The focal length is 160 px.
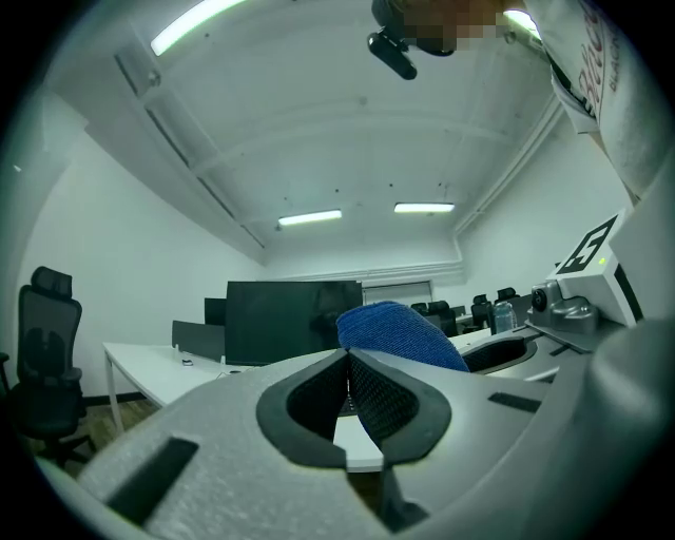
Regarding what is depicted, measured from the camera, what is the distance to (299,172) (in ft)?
7.939

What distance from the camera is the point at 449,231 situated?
364.3 cm

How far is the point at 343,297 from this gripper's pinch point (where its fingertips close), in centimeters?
59.3

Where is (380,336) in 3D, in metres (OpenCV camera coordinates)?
(0.027, 0.047, 0.108)

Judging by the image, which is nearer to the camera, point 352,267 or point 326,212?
point 326,212

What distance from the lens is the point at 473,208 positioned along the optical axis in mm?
2616

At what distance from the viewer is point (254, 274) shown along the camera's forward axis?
3.506 metres

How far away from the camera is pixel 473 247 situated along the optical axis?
10.345 feet

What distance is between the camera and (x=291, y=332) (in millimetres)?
622

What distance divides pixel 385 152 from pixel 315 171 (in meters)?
1.183

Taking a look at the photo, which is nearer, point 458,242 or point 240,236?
point 240,236

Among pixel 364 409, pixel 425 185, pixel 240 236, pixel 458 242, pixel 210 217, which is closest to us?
pixel 364 409

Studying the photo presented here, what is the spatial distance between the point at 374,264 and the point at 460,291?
236.4 centimetres

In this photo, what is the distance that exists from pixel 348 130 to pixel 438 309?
9.335ft

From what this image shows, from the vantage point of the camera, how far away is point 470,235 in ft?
10.440

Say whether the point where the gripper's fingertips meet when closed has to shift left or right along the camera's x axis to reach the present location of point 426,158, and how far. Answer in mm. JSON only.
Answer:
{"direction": "right", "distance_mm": 1393}

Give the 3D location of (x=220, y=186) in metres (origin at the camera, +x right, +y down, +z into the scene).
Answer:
(-2.317, -1.611, 2.379)

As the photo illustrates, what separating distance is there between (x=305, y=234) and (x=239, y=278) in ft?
6.417

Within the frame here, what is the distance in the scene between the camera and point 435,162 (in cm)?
223.0

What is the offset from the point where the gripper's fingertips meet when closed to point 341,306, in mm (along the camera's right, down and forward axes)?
(-16, 104, 578)

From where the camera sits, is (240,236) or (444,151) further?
(240,236)

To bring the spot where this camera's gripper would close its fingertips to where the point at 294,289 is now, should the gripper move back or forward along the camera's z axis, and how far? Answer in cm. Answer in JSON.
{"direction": "forward", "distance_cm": 56.0}

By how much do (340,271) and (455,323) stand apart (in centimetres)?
241.2

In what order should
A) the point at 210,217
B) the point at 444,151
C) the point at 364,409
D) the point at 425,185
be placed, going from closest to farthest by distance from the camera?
the point at 364,409 → the point at 444,151 → the point at 210,217 → the point at 425,185

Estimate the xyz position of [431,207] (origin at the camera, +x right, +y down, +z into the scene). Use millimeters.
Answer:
(1592, -1141, 2533)

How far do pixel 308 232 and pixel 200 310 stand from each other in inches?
115.54

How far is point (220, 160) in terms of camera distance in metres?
1.786
